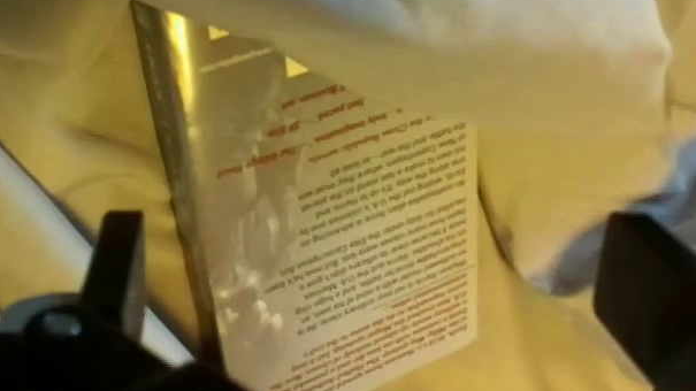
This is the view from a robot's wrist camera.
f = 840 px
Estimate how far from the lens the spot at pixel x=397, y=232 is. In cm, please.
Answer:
29.7
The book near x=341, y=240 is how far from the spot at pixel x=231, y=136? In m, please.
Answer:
0.061
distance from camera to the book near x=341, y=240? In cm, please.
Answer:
28.6
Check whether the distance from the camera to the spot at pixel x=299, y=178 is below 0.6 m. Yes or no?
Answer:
Yes
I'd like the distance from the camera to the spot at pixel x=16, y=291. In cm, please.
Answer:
23.2
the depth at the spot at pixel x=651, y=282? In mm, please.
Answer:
152
